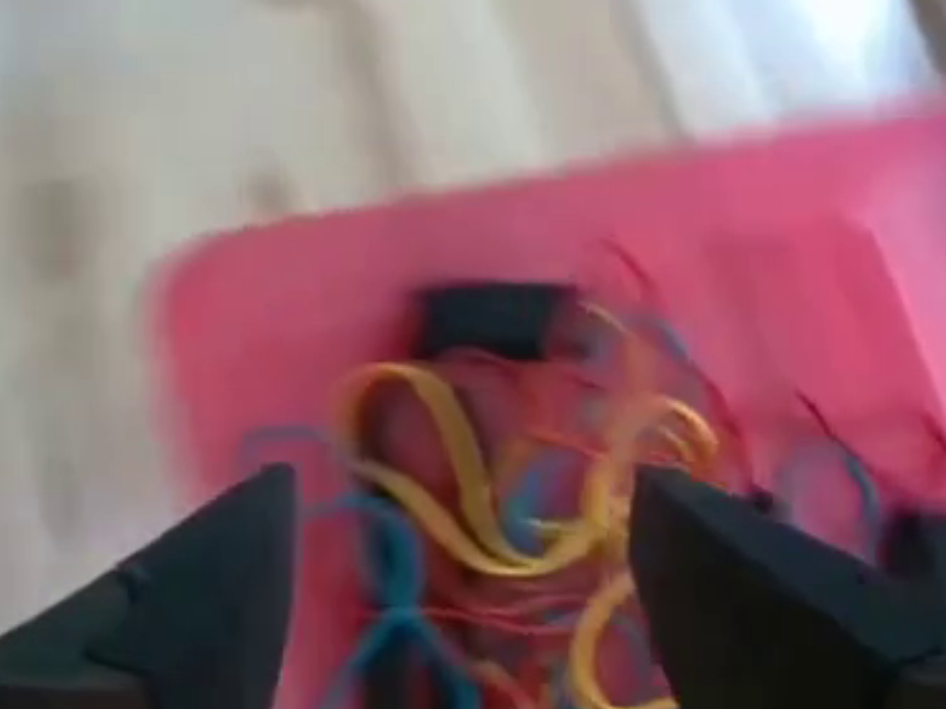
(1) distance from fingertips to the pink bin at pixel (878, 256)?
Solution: 251mm from the fingertips.
